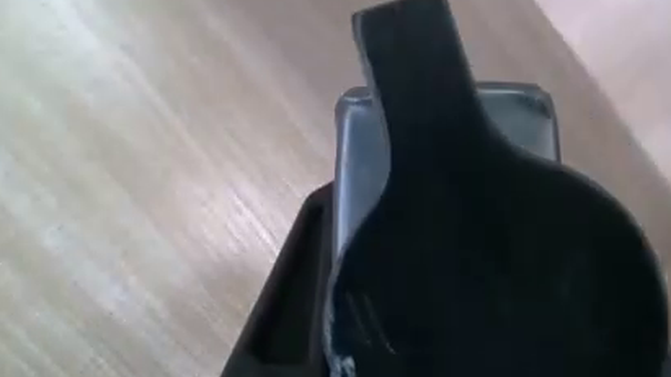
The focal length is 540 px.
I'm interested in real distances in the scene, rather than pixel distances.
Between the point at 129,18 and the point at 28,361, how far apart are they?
0.174m

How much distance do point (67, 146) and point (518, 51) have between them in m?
0.301

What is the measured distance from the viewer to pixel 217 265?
0.276 m

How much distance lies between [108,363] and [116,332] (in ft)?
0.047

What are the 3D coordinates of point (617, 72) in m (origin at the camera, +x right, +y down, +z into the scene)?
(0.196, -0.081, 0.361)

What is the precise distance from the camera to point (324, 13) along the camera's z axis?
13.22 inches

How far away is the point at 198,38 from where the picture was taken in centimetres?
30.2

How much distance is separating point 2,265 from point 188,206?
84 mm

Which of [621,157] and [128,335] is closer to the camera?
[128,335]

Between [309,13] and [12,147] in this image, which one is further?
[309,13]

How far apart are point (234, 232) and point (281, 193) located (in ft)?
0.112

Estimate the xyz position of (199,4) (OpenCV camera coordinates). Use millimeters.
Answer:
(-74, -101, 307)

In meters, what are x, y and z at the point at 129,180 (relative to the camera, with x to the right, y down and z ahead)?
(-0.100, -0.003, 0.271)

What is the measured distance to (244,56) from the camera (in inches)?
12.19

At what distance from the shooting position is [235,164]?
0.959 ft

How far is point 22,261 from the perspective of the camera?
0.247 m

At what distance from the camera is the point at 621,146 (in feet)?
1.268

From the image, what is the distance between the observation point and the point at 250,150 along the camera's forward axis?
297 mm

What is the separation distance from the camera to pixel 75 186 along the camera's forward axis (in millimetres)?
262

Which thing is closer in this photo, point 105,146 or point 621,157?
point 105,146

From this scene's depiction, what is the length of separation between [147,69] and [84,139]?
49 mm
